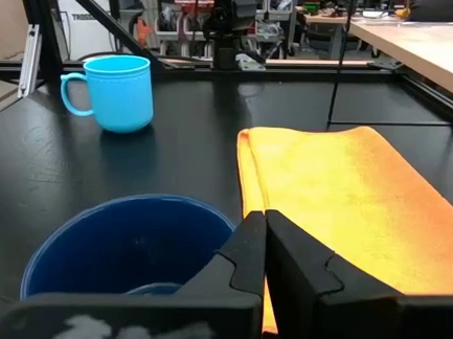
Query: If a tag for the gripper must sit beside it facing away from the light-blue mug, should it go on the gripper's left or right side?
Result: Right.
Query: If this photo were flipped top-to-bottom, on which side would the light-blue mug appear, right or left?
Result: Left.
